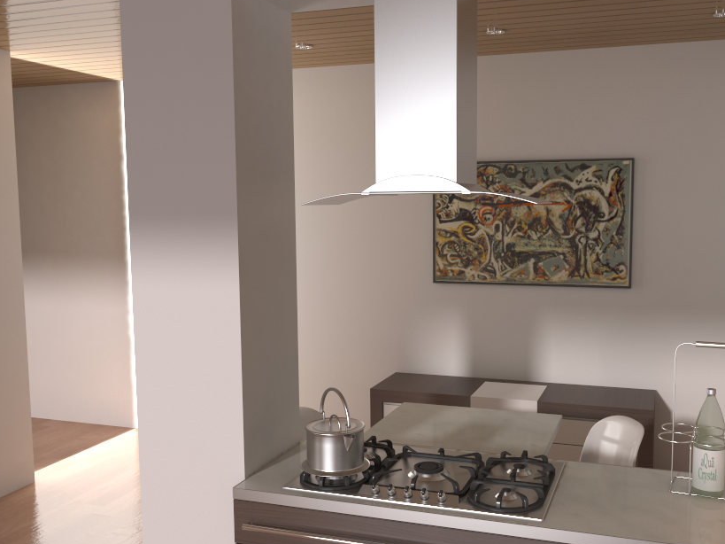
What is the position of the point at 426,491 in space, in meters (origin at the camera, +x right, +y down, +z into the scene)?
(0.19, 0.64, 2.27)

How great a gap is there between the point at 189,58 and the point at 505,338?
3258 mm

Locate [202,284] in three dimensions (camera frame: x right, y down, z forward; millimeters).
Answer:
(-505, 41, 2500)

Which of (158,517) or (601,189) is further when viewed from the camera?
(601,189)

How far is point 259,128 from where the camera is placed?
255 cm

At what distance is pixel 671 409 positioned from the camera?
4794mm

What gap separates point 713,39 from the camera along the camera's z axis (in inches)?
177

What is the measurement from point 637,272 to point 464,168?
2.86 meters

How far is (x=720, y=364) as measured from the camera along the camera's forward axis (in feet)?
15.3

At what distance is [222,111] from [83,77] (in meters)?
3.96

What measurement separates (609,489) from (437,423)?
133 cm

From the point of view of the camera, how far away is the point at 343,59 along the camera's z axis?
17.0 ft

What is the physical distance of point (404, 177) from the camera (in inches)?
90.3

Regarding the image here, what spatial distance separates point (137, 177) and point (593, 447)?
7.38 ft

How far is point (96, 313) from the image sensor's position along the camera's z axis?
6.33 meters

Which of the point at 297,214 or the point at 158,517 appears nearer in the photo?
the point at 158,517

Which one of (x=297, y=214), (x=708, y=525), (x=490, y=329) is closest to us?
(x=708, y=525)

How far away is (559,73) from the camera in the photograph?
4866 millimetres

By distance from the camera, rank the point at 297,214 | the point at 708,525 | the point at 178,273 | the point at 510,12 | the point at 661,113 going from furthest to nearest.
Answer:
the point at 297,214 > the point at 661,113 > the point at 510,12 > the point at 178,273 > the point at 708,525

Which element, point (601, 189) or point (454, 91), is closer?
point (454, 91)

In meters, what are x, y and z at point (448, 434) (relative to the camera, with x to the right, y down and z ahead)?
(0.38, 0.71, 3.43)

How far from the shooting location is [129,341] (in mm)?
6238

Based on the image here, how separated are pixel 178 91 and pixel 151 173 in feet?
0.89
